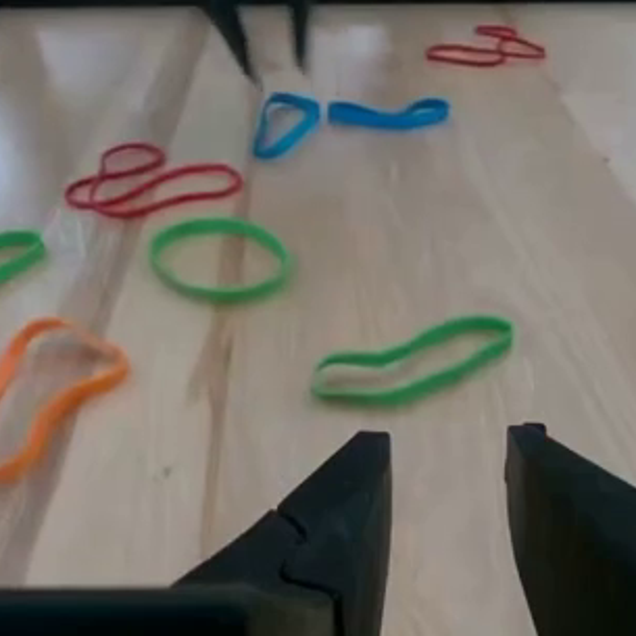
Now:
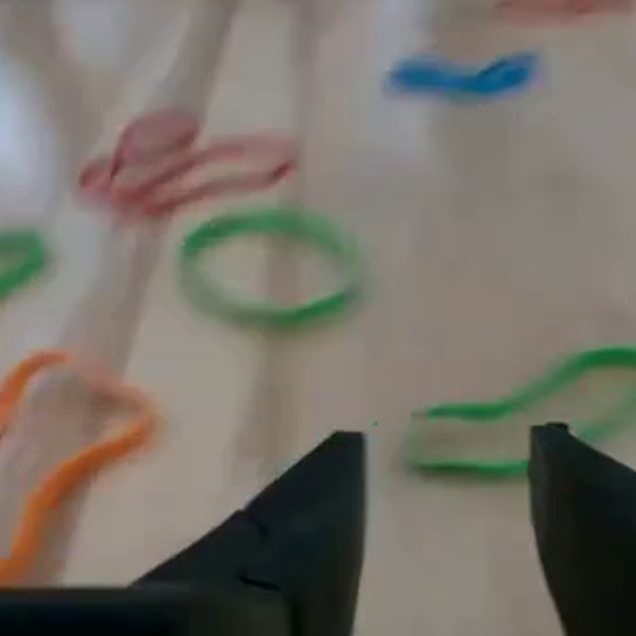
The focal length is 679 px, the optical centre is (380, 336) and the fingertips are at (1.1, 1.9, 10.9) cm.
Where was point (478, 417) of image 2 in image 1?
[372, 365]
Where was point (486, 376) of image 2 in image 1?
[379, 335]
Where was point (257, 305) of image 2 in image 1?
[210, 287]
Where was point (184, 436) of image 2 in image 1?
[152, 377]
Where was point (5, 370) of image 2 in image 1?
[13, 332]
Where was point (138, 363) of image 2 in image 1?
[116, 327]
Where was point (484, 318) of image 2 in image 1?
[384, 296]
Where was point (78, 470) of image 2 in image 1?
[72, 399]
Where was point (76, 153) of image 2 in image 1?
[62, 171]
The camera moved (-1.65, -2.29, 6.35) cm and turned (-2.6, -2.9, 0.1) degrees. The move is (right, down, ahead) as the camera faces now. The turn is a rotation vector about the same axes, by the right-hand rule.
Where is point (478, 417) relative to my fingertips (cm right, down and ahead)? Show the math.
In image 1: (372, 365)
Lens distortion: small
With the camera's turn undone = (372, 365) rotated by (2.6, 2.9, -0.1) degrees = (406, 334)
Parallax in y = 334 - 417 = -83 px
Pixels from centre = 334 - 336 = -2 px
Depth = (focal length * move down - pixels from centre * move ahead) / parallax = (679 * (-2.29) - (-2) * 6.35) / (-83) = (-1554.91 - (-12.7)) / (-83) = -1542.21 / (-83) = 18.6 cm
Right of the camera = (x - centre x) * depth / focal length = (478 - 380) * 18.6 / 679 = 2.7 cm
Down from the camera = (y - centre y) * depth / focal length = (417 - 336) * 18.6 / 679 = 2.2 cm
Offset = (right, down, depth) - fingertips = (2.7, 2.2, 18.6) - (1.1, 1.9, 10.9) = (1.6, 0.3, 7.7) cm
Between the fingers? no
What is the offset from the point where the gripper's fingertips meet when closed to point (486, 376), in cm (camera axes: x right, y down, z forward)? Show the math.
In image 1: (379, 335)
Lens distortion: small
With the camera's turn undone = (379, 335) rotated by (2.6, 2.9, -0.1) degrees = (413, 304)
Parallax in x = 413 - 486 = -73 px
Pixels from centre = 413 - 380 = 33 px
Depth = (focal length * move right - pixels from centre * move ahead) / parallax = (679 * (-1.65) - 33 * 6.35) / (-73) = (-1120.35 - 209.55) / (-73) = -1329.9 / (-73) = 18.2 cm
Right of the camera = (x - centre x) * depth / focal length = (486 - 380) * 18.2 / 679 = 2.8 cm
Down from the camera = (y - centre y) * depth / focal length = (376 - 336) * 18.2 / 679 = 1.1 cm
Offset = (right, down, depth) - fingertips = (2.8, 1.1, 18.2) - (1.1, 1.9, 10.9) = (1.7, -0.8, 7.3) cm
Between the fingers? no
